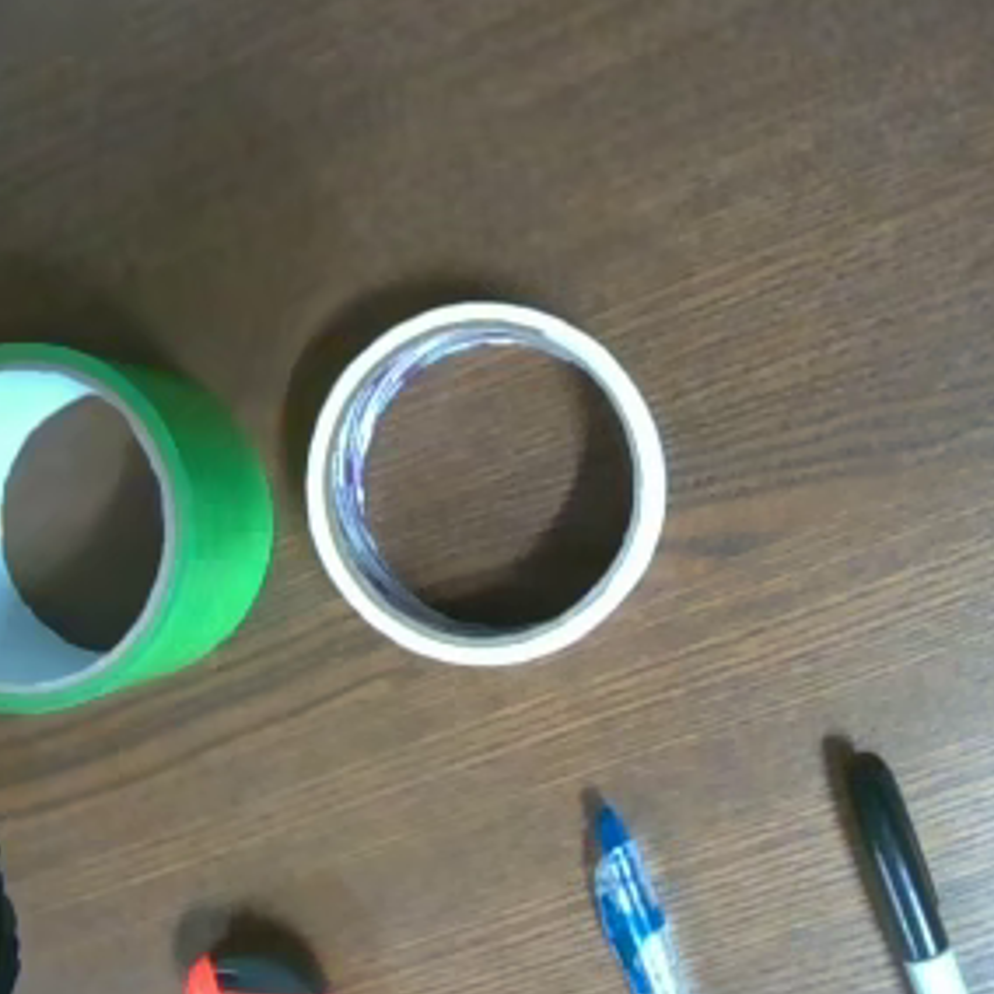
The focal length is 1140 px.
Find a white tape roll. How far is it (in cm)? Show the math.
Location: (463, 327)
Edge pixels: (484, 302), (484, 663)
Span in the image = 663 - 302 = 361 px
True span ≈ 9.0 cm
Distance from the camera = focal length * true span / span in the image = 1140 * 9.0 / 361 = 28.4 cm
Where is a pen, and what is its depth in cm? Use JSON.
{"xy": [631, 918], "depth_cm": 29.4}
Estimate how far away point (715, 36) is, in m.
0.306
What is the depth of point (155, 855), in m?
0.318
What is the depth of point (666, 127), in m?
0.307
